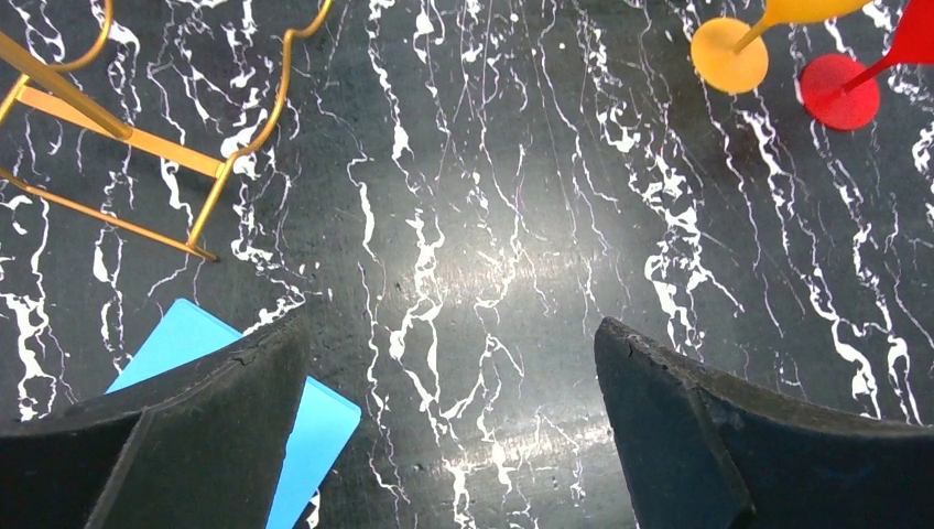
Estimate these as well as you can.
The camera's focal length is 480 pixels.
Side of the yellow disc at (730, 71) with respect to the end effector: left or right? Right.
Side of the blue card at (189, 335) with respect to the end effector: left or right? Left.
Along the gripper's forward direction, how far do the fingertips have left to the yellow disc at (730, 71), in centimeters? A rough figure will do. 33 cm.
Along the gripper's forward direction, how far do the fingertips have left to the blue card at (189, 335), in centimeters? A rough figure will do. 10 cm.
